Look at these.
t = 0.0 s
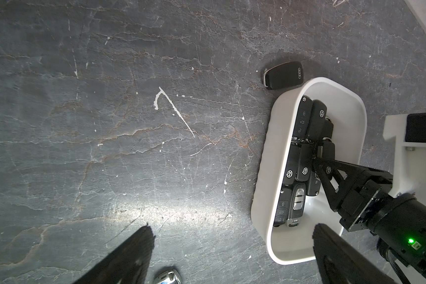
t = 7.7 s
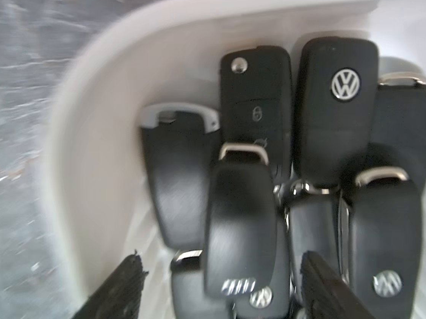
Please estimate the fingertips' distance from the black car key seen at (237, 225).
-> 19 mm
